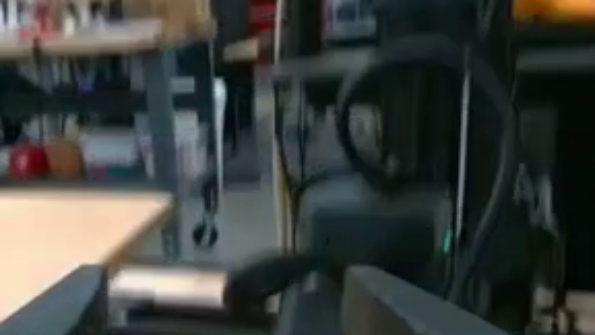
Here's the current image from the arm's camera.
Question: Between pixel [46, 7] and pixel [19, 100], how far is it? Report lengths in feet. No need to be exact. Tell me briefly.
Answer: Around 3 feet.

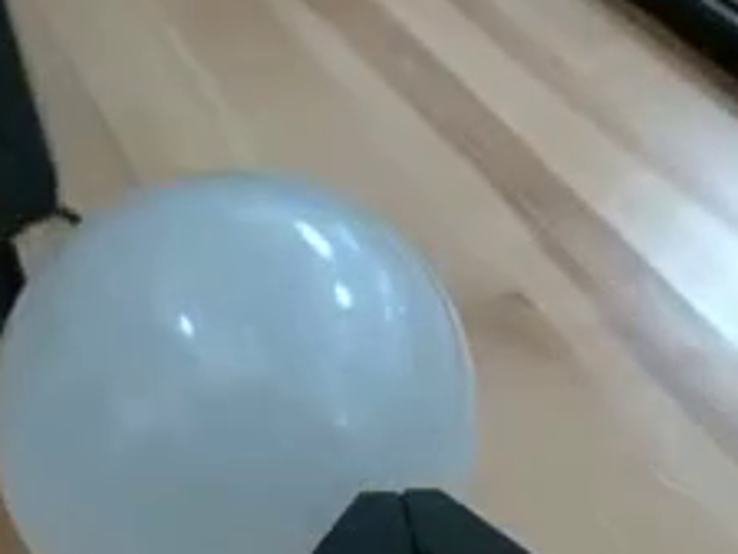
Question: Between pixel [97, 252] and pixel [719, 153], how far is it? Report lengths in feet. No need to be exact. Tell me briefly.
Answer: Around 1 foot.

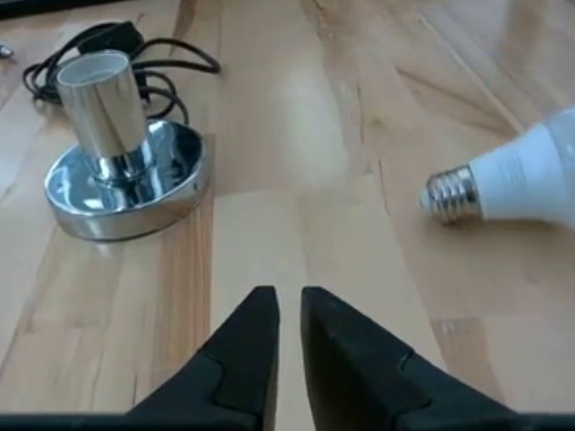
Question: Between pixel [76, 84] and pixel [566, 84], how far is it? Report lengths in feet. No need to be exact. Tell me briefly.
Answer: Around 1 foot.

